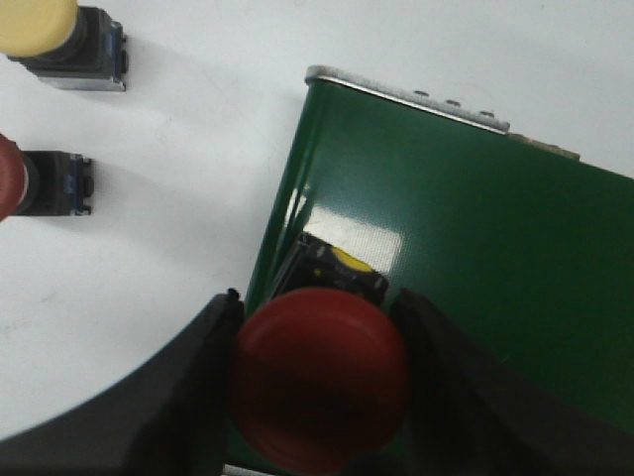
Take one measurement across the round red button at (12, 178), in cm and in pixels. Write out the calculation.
True span ~ 2.5 cm
Edge pixels: (12, 143), (12, 212)
Span in the image = 212 - 143 = 69 px
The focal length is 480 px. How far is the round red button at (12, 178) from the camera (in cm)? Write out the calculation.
Distance = focal length * true span / span in the image = 480 * 2.5 / 69 = 17.4 cm
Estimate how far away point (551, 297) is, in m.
0.194
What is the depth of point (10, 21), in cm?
17.1
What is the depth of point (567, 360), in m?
0.194
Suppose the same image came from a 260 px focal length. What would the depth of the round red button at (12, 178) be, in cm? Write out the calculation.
Distance = focal length * true span / span in the image = 260 * 2.5 / 69 = 9.4 cm
